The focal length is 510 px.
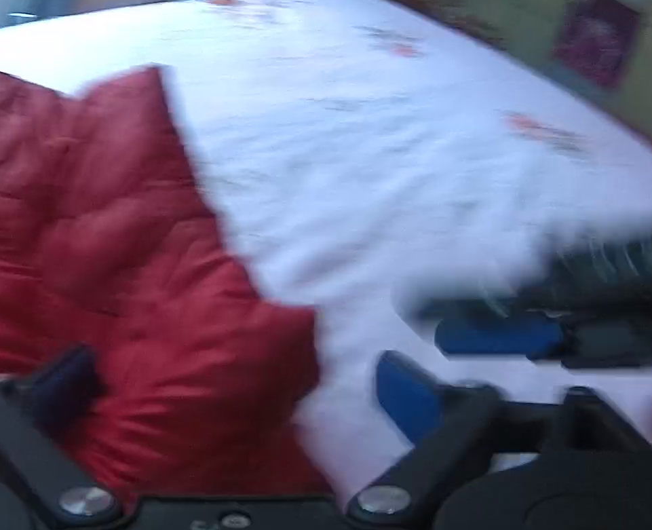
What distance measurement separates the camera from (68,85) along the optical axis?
0.417 metres

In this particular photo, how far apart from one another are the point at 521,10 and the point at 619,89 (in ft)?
2.001

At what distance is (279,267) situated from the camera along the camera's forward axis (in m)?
0.316

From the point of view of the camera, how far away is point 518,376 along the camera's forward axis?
0.298 m

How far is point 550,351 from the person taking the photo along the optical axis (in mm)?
172

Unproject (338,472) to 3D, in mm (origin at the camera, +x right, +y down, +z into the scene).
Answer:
(8, 96, 226)

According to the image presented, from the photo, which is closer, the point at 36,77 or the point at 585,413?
the point at 585,413

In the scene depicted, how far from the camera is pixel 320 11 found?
2.496 ft

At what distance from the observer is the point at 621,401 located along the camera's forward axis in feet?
0.994

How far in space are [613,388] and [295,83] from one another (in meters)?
0.417

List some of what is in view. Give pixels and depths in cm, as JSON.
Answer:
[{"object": "white flowered bedsheet", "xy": [385, 129], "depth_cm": 48.9}]

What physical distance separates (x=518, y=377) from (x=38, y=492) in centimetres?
28.8

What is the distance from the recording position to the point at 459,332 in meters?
0.188

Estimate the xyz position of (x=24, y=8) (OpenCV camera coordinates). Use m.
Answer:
(-0.803, -0.707, 1.097)

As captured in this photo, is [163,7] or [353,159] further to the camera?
[163,7]

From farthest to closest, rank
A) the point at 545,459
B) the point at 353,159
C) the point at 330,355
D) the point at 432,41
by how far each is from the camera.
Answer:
1. the point at 432,41
2. the point at 353,159
3. the point at 330,355
4. the point at 545,459

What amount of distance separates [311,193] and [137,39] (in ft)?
1.077

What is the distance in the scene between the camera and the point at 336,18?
74.5 cm
